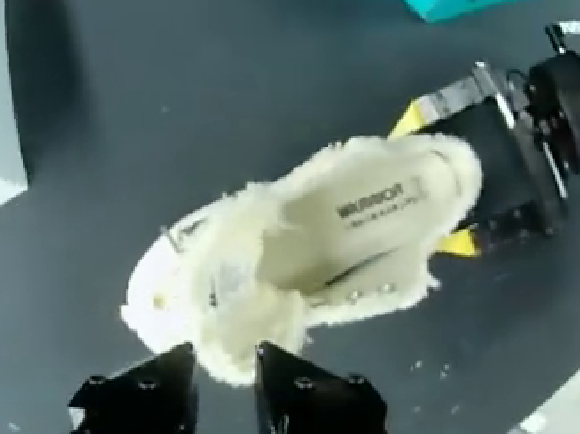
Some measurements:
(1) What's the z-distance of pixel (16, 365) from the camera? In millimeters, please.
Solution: It's about 249 mm away.
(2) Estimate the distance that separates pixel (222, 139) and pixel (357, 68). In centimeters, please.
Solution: About 13.2 cm.
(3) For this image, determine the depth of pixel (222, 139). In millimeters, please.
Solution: Close to 288 mm.
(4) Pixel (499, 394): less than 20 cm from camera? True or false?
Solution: False.
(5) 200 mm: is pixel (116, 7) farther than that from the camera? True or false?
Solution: True.
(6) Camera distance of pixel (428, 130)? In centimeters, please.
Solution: About 29.7 cm from the camera.
